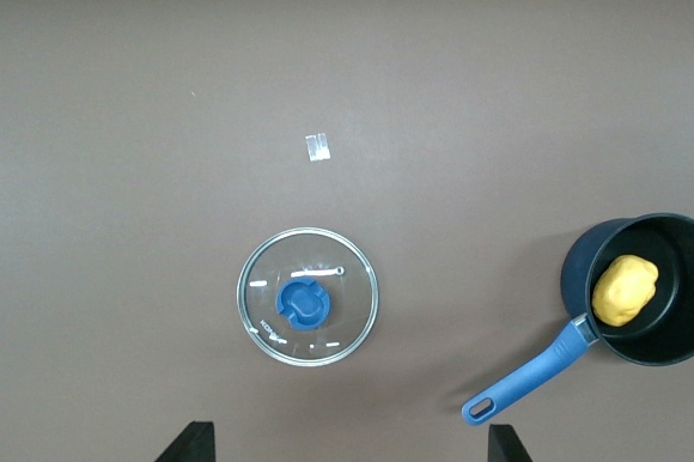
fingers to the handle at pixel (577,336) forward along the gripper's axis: 34.0 cm
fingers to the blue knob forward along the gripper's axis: 35.7 cm
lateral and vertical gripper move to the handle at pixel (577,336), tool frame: right 22.3 cm, down 5.5 cm
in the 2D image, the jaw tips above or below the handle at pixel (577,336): below
